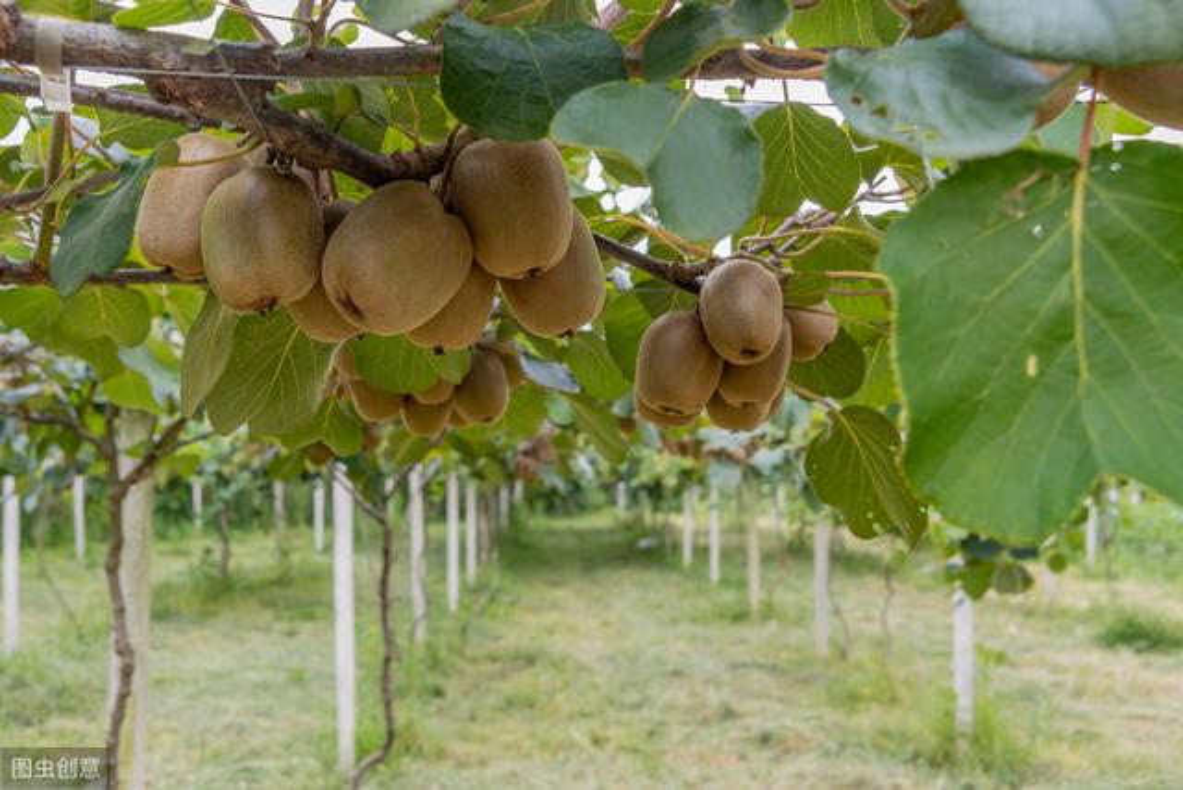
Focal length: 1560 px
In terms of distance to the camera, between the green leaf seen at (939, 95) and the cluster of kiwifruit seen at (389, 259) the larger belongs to the cluster of kiwifruit.
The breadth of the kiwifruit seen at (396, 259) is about 5.9 centimetres.
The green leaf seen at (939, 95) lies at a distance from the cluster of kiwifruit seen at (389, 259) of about 26.1 centimetres.
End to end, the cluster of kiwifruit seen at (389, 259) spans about 21.4 centimetres.
